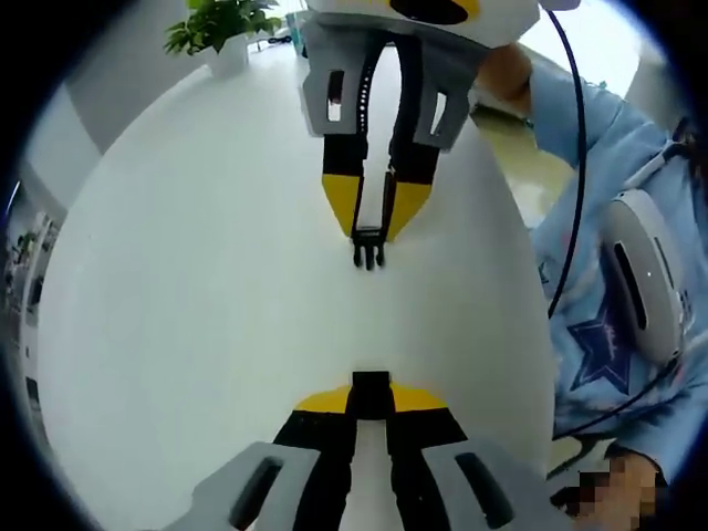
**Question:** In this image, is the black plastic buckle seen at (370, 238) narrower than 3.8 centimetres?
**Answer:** yes

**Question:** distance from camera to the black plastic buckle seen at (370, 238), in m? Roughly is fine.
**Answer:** Close to 0.15 metres.

